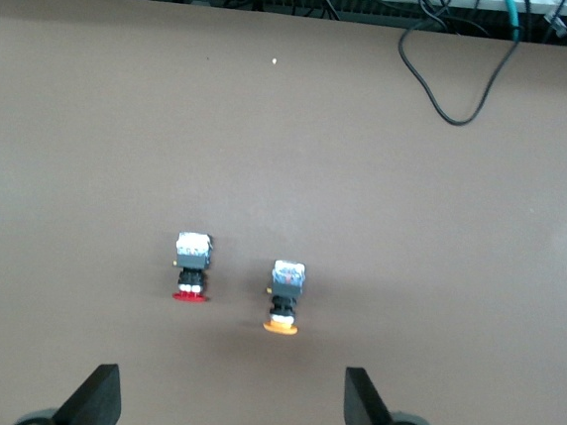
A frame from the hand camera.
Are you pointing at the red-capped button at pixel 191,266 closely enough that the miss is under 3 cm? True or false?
False
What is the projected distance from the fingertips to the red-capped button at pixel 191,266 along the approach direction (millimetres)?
266
